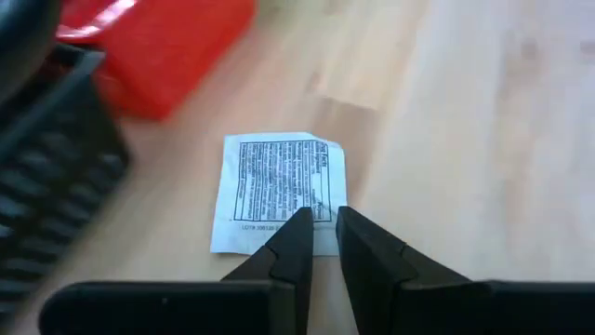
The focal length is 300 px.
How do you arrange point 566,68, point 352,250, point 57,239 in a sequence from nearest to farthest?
point 352,250, point 57,239, point 566,68

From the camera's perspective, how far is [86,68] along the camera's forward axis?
9.8cm

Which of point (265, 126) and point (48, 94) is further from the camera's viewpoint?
point (265, 126)

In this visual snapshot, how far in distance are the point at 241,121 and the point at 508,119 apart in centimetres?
10.9

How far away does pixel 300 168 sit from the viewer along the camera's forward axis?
11.7cm

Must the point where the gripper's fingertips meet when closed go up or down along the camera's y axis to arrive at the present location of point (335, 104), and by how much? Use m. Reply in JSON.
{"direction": "up", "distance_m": 0.047}

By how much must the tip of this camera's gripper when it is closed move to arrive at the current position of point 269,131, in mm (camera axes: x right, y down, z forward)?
(-23, -35, 16)

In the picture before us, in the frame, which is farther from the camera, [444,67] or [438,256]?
[444,67]

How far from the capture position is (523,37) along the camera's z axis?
0.457 ft

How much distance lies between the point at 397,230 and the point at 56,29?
0.382 feet

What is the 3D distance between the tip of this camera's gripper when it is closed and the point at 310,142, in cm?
3.3

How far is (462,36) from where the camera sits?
14.3 cm

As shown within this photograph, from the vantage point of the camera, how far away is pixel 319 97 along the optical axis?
13.2cm

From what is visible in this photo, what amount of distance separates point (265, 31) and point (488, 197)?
0.128 metres

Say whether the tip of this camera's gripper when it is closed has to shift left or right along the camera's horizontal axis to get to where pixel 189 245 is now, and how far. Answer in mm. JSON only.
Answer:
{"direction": "left", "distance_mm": 49}

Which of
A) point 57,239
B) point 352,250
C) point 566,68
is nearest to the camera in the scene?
point 352,250

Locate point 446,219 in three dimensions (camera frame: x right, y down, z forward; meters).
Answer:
(0.050, 0.017, 0.102)

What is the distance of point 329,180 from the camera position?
0.371 feet

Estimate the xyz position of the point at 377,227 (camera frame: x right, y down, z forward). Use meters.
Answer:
(0.023, 0.016, 0.087)

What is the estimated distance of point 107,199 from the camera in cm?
11.8

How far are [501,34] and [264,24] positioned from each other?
116mm

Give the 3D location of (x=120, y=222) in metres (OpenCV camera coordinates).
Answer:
(-0.068, 0.020, 0.113)

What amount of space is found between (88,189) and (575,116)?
0.190 m

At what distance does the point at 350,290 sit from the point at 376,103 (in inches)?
3.00

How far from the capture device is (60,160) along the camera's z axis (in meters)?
0.099

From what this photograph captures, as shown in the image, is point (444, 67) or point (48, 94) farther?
point (444, 67)

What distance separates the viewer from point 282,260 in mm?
67
